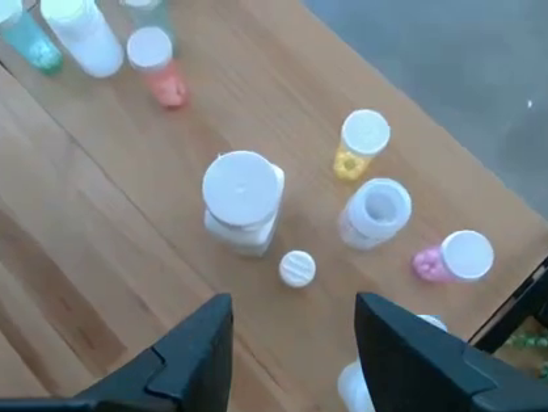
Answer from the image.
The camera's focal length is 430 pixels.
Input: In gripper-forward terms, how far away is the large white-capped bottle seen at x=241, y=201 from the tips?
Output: 11.0 cm
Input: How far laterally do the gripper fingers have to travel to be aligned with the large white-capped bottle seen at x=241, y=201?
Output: left by 2.0 cm
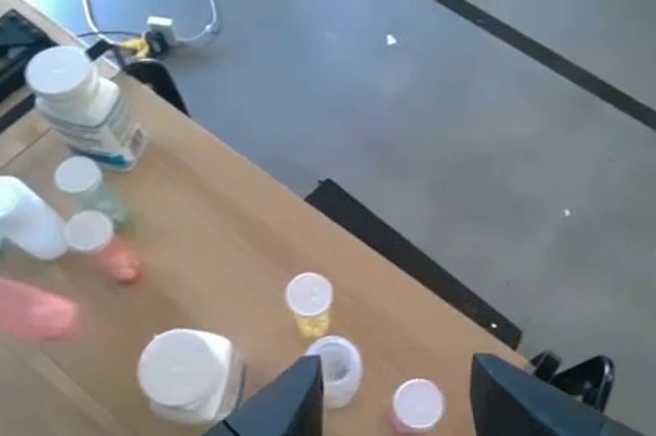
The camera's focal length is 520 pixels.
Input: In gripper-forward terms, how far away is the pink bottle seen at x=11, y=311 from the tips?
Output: 12.8 cm
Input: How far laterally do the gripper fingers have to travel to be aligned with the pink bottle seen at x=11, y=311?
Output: left by 17.6 cm
